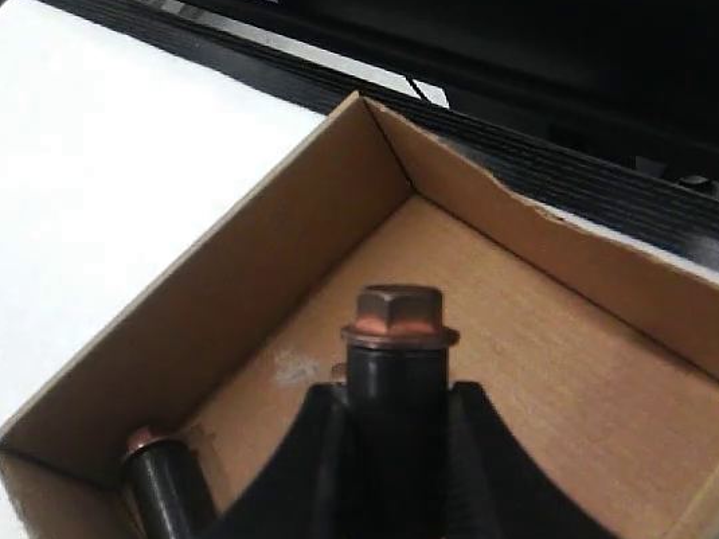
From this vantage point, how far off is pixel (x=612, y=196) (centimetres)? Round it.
21 centimetres
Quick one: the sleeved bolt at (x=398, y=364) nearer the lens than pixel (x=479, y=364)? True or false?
True
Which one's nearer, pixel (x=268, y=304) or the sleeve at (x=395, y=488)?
The sleeve at (x=395, y=488)
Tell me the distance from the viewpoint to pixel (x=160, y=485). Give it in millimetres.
205 millimetres
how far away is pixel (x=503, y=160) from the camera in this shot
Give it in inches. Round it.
9 inches
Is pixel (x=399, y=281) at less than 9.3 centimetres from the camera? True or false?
False
